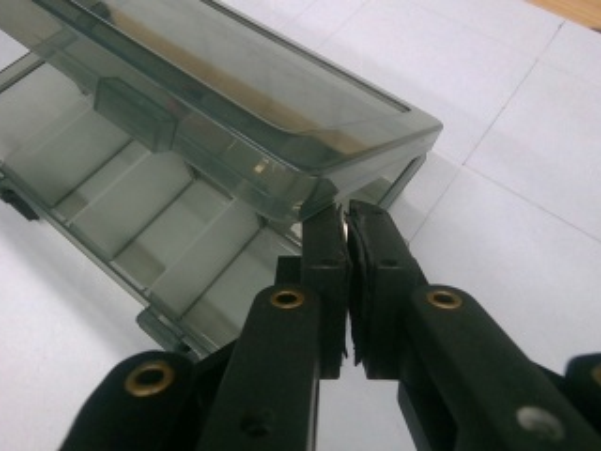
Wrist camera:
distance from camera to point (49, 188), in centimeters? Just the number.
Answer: 20.9
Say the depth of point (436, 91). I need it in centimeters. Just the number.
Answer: 25.1
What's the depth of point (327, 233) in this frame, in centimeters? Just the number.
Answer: 9.0
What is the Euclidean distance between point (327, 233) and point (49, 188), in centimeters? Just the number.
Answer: 18.0
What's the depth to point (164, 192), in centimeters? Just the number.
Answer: 20.8
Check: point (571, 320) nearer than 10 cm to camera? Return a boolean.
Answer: False
